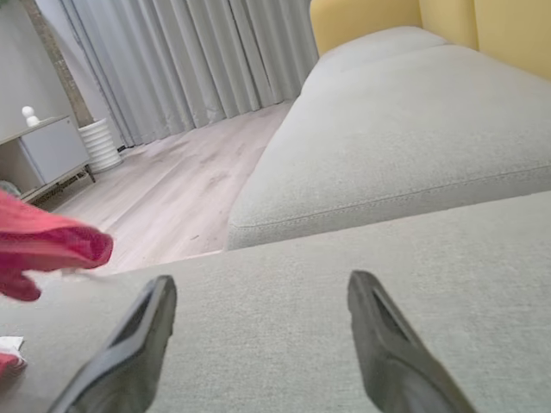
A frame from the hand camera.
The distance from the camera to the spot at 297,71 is 364 cm.
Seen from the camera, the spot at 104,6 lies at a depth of 365 cm.
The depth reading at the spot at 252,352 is 26 cm.
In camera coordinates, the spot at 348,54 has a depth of 196 cm.
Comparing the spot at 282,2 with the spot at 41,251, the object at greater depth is the spot at 282,2.
